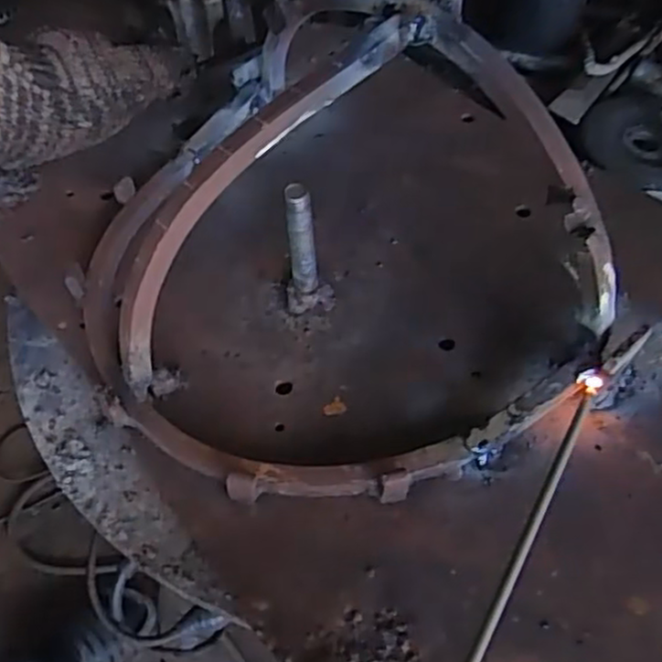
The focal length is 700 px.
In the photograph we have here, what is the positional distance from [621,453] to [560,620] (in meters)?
0.08

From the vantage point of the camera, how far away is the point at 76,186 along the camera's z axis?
0.40m

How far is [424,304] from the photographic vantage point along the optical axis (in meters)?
0.35

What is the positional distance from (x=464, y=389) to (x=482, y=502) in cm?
5.3

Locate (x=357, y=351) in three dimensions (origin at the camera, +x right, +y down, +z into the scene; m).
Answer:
(0.012, 0.010, 0.336)

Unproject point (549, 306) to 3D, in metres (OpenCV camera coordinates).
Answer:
(0.108, -0.012, 0.350)

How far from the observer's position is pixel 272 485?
0.29m

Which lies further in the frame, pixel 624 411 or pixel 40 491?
pixel 40 491

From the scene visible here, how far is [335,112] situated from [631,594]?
1.008 ft

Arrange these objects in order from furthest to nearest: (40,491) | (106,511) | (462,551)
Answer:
(40,491) > (106,511) > (462,551)

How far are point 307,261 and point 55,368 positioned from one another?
142mm

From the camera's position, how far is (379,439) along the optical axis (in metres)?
0.30

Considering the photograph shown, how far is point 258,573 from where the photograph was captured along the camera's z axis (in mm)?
275

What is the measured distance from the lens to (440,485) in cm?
29.7

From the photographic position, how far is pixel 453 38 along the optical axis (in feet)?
0.89

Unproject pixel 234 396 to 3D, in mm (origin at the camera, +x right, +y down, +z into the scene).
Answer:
(-44, 30, 323)

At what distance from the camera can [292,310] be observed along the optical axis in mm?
348

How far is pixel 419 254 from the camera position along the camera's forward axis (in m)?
0.37

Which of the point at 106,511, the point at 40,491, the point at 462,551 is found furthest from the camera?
the point at 40,491

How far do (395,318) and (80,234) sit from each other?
0.18 metres

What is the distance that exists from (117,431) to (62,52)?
21.5cm

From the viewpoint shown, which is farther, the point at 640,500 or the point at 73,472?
the point at 73,472
